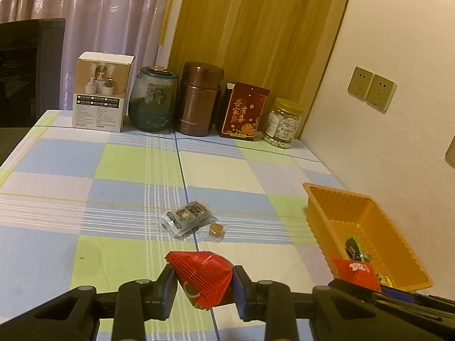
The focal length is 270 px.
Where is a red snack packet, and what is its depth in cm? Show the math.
Position in the image: (205, 270)
Endpoints: (190, 251), (222, 297)
Size in pixels = sqrt((222 - 190)^2 + (297 - 251)^2) = 56 px
Real size ≈ 3.1 cm
Depth = focal length * real size / size in pixels = 270 * 3.1 / 56 = 14.9 cm
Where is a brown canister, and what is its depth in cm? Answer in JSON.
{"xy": [201, 79], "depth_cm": 62.2}
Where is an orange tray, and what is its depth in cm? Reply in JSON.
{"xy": [336, 214], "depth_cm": 52.7}
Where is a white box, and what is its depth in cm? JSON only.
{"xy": [99, 98], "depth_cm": 56.4}
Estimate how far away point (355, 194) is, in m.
0.520
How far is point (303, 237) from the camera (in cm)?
46.6
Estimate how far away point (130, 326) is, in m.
0.071
